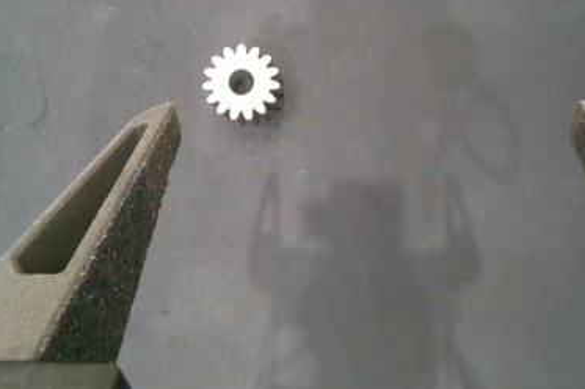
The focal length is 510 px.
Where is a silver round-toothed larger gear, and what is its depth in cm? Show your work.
Position in the image: (243, 85)
Opposite edges: (231, 49), (252, 118)
Apparent size = √((252 − 231)² + (118 − 49)²) = 72 px
True size ≈ 4.0 cm
Distance from the camera = focal length × true size ÷ apparent size = 510 × 4.0 ÷ 72 = 28.3 cm
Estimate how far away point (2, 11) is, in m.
0.310
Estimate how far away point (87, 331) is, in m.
0.078
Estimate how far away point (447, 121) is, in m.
0.302
